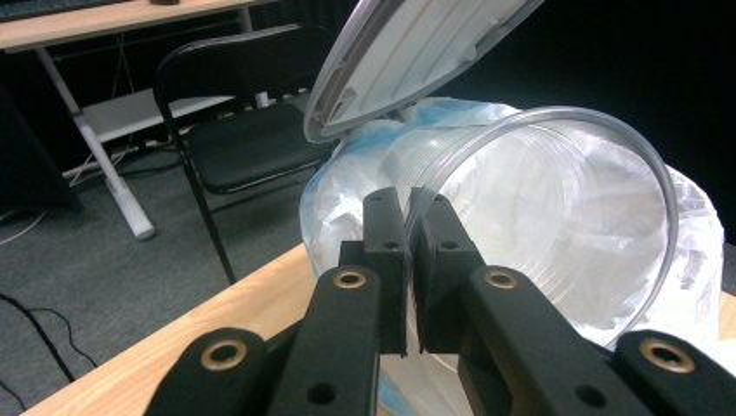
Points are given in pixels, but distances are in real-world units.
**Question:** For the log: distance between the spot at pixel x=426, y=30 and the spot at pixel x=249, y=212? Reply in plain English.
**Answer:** From the spot at pixel x=426, y=30 to the spot at pixel x=249, y=212 it is 1.390 m.

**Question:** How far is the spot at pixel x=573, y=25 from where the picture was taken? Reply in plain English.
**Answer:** The depth of the spot at pixel x=573, y=25 is 1.001 m.

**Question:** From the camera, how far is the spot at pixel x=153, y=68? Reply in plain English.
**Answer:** In this image, the depth of the spot at pixel x=153, y=68 is roughly 1.622 m.

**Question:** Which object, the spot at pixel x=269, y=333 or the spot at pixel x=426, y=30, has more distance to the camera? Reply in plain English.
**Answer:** Depth comparison of the spot at pixel x=269, y=333 and the spot at pixel x=426, y=30: the farther is the spot at pixel x=269, y=333.

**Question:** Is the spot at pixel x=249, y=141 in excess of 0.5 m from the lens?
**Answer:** yes

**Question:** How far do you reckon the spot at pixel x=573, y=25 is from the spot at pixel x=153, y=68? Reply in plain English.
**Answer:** Straight-line distance, the spot at pixel x=573, y=25 to the spot at pixel x=153, y=68: 1.610 m.

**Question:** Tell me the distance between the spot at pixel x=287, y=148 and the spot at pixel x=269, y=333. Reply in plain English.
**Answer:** Going straight from the spot at pixel x=287, y=148 to the spot at pixel x=269, y=333 covers 0.718 m.

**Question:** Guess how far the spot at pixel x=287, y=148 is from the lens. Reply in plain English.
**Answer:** The distance between the lens and the spot at pixel x=287, y=148 is 1.062 m.

